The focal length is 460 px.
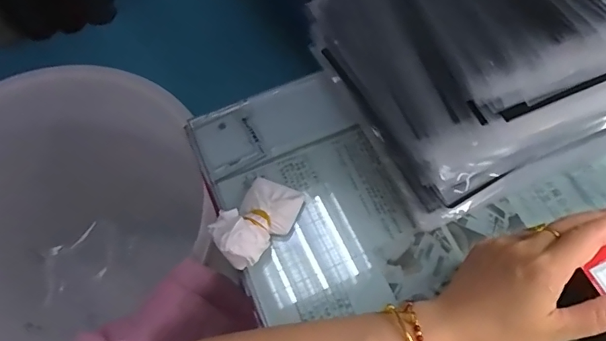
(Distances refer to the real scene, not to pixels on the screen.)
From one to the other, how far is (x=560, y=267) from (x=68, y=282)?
95.0cm

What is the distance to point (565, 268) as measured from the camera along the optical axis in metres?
0.290

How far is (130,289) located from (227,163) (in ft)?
2.307

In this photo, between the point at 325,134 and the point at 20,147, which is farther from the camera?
the point at 20,147

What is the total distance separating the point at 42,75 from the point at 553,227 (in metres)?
0.753

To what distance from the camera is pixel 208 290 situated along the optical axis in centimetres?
57.1

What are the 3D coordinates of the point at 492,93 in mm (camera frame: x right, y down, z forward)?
(101, -41, 242)

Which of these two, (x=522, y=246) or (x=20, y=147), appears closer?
(x=522, y=246)

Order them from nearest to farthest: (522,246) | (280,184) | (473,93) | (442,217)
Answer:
(473,93)
(522,246)
(442,217)
(280,184)

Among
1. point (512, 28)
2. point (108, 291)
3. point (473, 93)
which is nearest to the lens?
point (512, 28)

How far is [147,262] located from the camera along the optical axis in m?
1.023

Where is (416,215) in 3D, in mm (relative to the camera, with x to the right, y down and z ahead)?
(98, 39, 394)

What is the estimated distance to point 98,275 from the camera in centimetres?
97.2

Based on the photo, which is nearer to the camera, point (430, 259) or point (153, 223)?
point (430, 259)

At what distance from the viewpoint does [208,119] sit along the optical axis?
459mm

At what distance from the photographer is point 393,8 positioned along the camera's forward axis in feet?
1.058

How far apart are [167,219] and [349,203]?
2.349 feet

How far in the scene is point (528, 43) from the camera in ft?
0.733

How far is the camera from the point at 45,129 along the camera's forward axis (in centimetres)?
84.8

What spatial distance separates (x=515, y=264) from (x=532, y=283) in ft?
0.055

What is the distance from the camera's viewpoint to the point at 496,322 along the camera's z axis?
0.949ft

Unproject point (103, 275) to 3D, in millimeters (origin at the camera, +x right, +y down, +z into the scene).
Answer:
(-423, 224, 967)

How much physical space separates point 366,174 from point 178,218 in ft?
2.371
